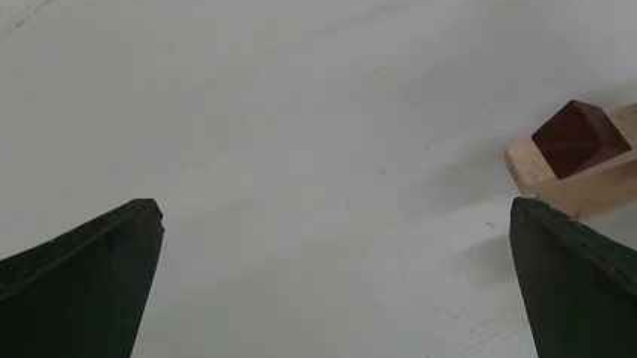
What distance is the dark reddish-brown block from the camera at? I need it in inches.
The depth is 11.4in.
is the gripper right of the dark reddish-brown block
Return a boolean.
False
